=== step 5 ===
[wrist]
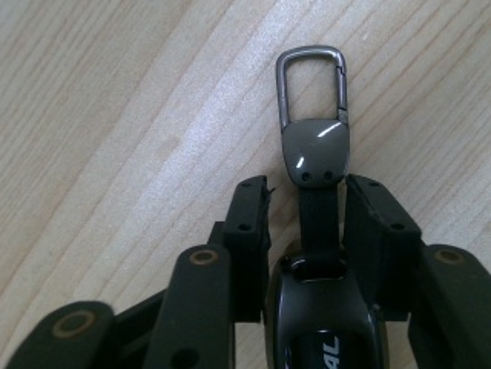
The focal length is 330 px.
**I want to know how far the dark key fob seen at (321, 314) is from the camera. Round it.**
about 3 in

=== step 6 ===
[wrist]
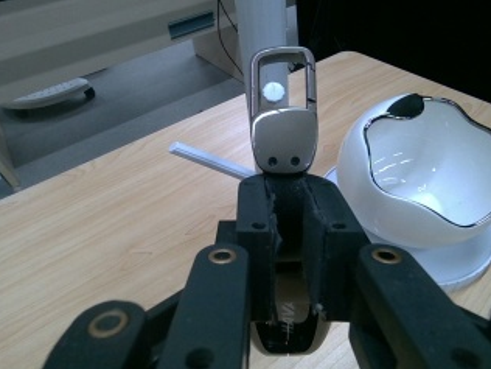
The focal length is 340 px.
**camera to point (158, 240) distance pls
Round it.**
about 14 in

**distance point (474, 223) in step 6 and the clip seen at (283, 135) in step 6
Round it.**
about 8 in

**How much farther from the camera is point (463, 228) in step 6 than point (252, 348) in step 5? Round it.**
4 in

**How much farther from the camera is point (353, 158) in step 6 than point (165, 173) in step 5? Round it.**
6 in

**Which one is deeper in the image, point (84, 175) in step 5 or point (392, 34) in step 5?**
point (84, 175) in step 5

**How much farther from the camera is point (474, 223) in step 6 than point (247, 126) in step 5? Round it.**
5 in

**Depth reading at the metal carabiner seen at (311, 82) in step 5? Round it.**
about 4 in

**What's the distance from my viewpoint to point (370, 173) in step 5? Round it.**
about 4 in

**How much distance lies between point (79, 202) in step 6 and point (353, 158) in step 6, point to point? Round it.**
about 12 in

